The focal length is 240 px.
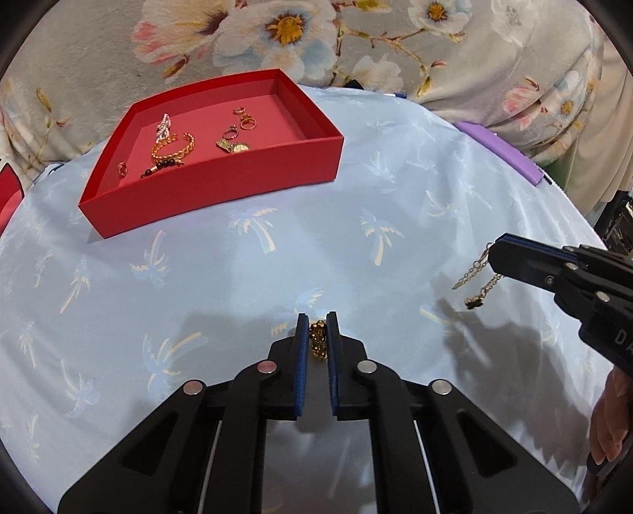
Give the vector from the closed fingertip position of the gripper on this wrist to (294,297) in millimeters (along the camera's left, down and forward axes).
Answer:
(14, -10, 18)

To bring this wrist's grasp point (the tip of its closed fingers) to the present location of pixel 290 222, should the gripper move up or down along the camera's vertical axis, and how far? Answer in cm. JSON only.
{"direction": "up", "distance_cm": 6.2}

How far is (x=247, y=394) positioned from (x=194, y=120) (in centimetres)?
35.6

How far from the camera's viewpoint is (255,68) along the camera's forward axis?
1.085 ft

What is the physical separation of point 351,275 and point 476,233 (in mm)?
146

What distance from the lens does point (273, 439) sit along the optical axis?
94mm

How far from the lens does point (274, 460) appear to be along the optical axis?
0.086 m

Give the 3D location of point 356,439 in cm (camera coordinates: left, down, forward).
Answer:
(-2.0, 9.2, 9.6)

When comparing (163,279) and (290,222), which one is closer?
(163,279)

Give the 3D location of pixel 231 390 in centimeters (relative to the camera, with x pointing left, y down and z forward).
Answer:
(2.6, 4.1, 6.4)

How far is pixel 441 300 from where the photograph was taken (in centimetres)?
15.3

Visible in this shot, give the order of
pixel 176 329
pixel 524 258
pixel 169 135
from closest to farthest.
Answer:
1. pixel 524 258
2. pixel 176 329
3. pixel 169 135

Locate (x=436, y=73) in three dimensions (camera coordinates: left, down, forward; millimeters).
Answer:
(-275, -419, 388)

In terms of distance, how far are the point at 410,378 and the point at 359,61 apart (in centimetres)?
52.4

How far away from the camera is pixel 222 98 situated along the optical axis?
0.996 ft

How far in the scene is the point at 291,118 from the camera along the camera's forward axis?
289 mm

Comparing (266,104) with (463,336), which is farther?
(266,104)

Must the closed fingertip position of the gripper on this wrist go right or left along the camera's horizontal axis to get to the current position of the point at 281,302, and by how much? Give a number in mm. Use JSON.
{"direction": "left", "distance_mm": 21}

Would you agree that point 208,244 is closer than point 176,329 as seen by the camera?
No

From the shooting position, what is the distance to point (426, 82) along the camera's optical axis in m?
0.415

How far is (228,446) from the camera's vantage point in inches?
1.67

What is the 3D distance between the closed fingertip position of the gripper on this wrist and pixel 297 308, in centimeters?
1.7

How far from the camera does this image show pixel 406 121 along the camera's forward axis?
334 mm

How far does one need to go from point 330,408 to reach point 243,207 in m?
0.164

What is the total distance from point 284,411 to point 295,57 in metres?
0.491

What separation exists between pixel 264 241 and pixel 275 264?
23mm

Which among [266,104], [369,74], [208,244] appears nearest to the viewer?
[208,244]
